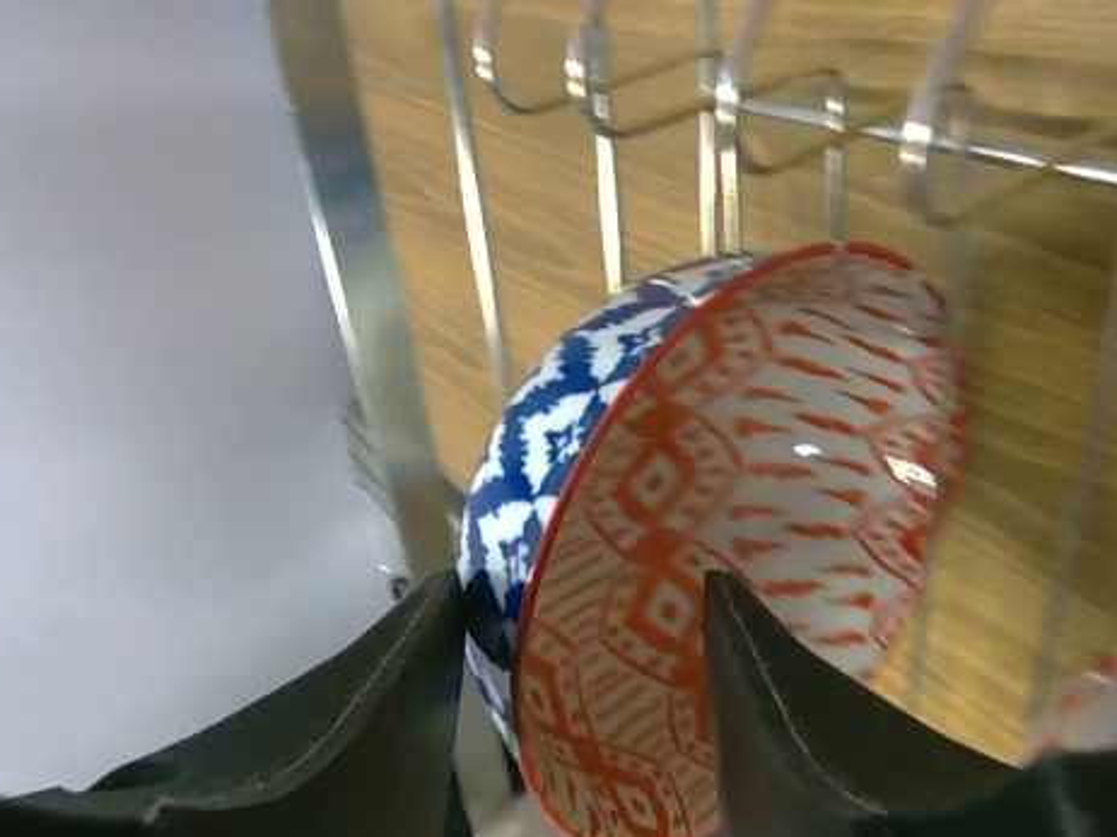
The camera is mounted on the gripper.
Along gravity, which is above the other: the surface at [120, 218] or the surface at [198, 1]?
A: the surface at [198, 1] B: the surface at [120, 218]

B: the surface at [120, 218]

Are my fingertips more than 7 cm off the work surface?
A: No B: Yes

B: Yes

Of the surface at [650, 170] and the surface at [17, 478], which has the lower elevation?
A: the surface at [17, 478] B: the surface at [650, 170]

B: the surface at [650, 170]

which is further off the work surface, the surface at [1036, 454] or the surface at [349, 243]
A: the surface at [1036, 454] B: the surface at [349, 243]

B: the surface at [349, 243]

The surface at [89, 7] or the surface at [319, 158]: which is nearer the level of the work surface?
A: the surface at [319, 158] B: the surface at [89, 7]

B: the surface at [89, 7]

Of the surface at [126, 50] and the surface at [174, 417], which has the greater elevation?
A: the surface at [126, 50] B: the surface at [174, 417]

B: the surface at [174, 417]

